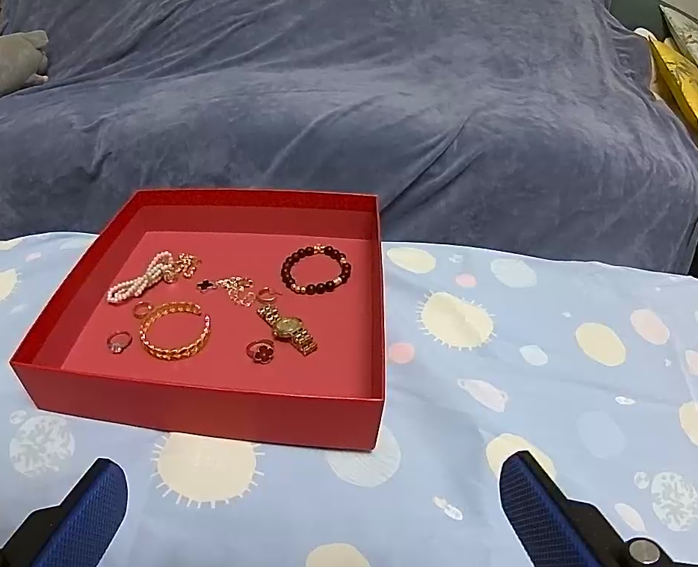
- Which one is closer up, point x=223, y=547 or point x=226, y=102? Tell me briefly.
- Looks like point x=223, y=547.
- Next, the distance between point x=31, y=377 and point x=226, y=102. Roughly is fine. Tell me briefly.
- 713 millimetres
- Would you say point x=41, y=170 or point x=31, y=377 is farther from the camera? Tell me briefly.
- Probably point x=41, y=170.
- how far away is point x=95, y=225 from the camera in this shot
Roughly is fine. Tell me briefly.
- Close to 853 millimetres.
- Length of the straight line joining point x=95, y=225 and point x=41, y=170? Roughly is fine. Tell me briefly.
- Somewhere around 175 millimetres.
